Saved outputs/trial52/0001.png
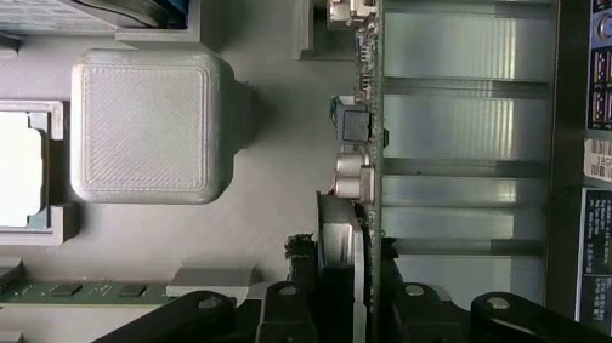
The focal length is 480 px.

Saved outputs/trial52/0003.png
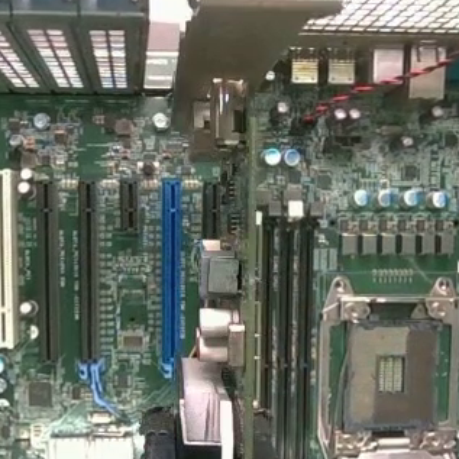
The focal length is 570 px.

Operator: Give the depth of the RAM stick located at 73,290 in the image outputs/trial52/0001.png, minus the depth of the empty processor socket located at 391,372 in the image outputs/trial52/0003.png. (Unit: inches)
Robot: -3.5
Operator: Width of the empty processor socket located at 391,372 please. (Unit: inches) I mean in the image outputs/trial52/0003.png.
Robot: 1.9
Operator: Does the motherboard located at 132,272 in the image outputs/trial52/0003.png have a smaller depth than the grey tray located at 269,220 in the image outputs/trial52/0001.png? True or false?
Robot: false
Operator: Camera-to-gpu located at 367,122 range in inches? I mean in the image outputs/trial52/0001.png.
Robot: 5.2
